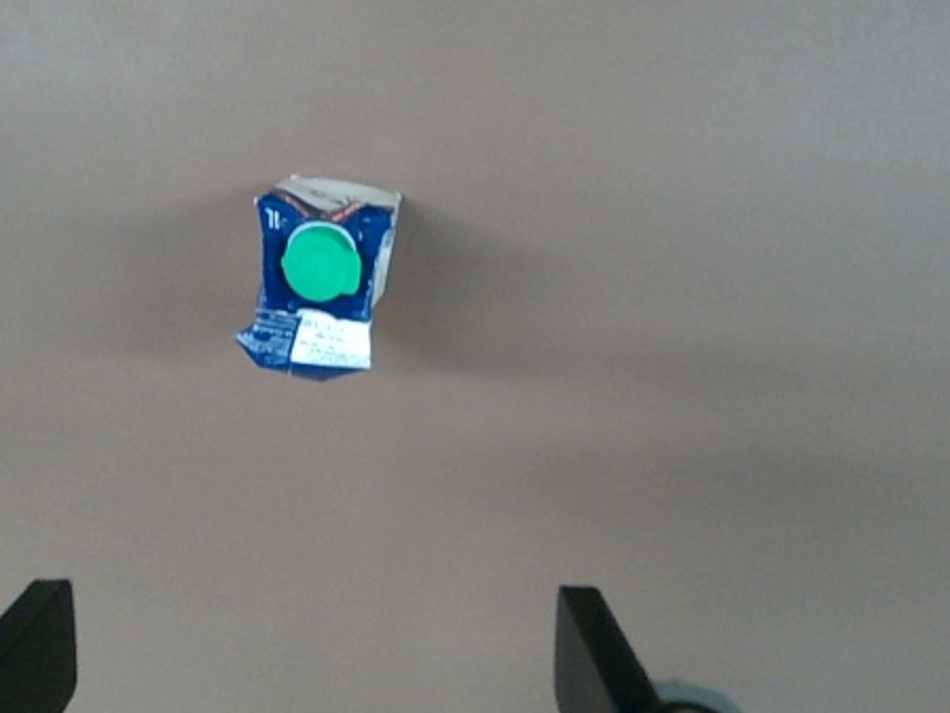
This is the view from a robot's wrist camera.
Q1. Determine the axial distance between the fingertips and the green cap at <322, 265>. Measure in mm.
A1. The along-axis distance from the fingertips to the green cap at <322, 265> works out to 204 mm.

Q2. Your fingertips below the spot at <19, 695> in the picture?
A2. No.

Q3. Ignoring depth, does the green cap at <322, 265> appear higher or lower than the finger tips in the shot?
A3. In the shot, the green cap at <322, 265> appears higher than the finger tips.

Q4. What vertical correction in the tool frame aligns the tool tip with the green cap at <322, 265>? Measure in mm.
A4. Looking through the wrist camera, the vertical separation between the gripper's forward line and the green cap at <322, 265> is 55 mm up.

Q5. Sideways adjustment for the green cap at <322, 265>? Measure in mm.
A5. The sideways correction needed to align the end effector with the green cap at <322, 265> is 11 mm to the left.

